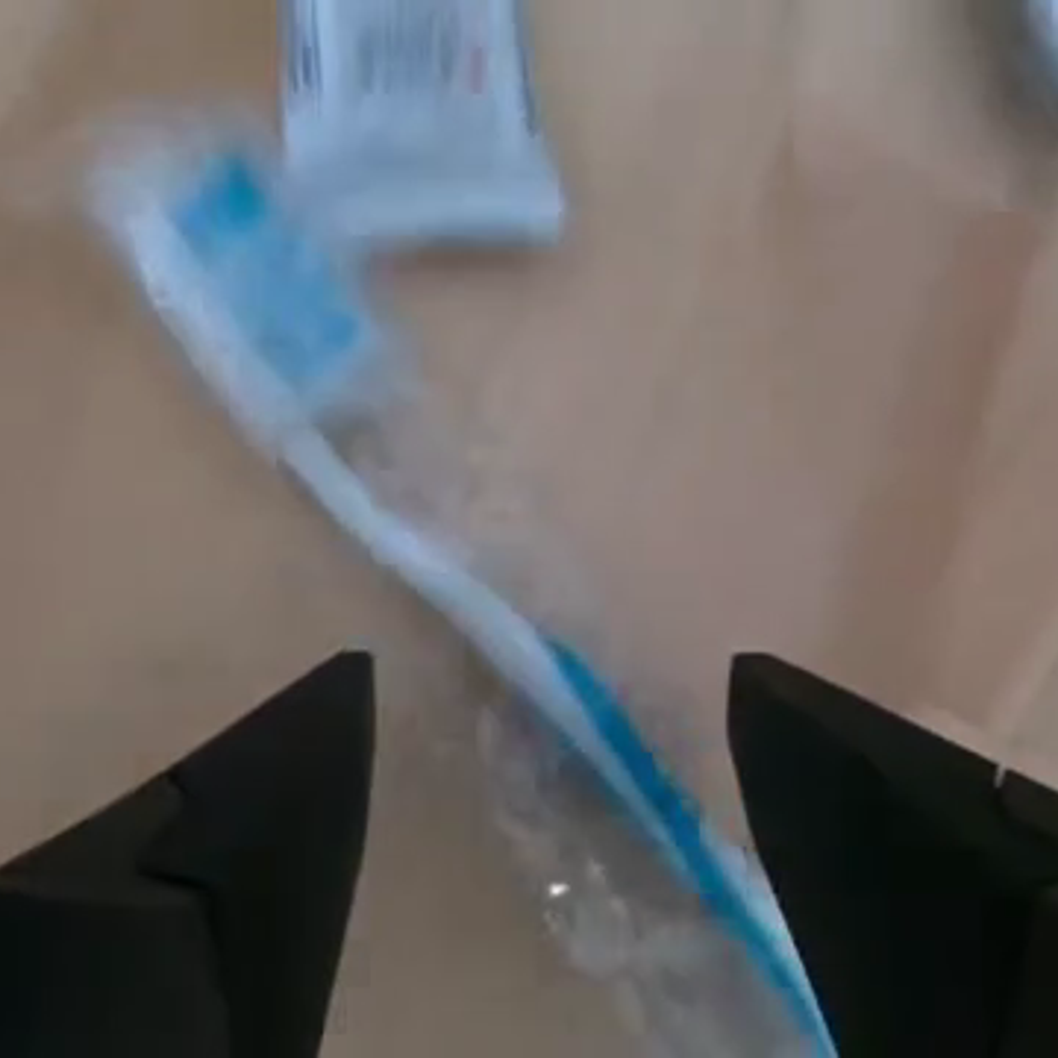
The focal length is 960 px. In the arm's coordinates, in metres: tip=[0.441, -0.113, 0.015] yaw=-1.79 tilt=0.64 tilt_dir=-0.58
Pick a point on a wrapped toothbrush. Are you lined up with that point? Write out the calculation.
Wrapped toothbrush: at (404, 559)
Where the gripper would land if lowered vertically: (525, 710)
Offset right in the picture ≈ -0.016 m
Offset up in the picture ≈ 0.019 m
Picture right, in the arm's axes = (cos(yaw), sin(yaw)) = (cos(-1.79), sin(-1.79)) = (-0.217, -0.976)
Picture up, in the arm's axes = (-sin(yaw), cos(yaw)) = (0.976, -0.217)
Move = offset right × picture right + offset up × picture up = -0.016 × (-0.217, -0.976) + 0.019 × (0.976, -0.217) = (0.022, 0.011) m
Target = tip + move = (0.441, -0.113) + (0.022, 0.011) = (0.463, -0.102) m
Distance to move = √(0.022² + 0.011²) = 0.025 m
Lined up (within 0.02 m)? 0.025 ≥ 0.02, so no
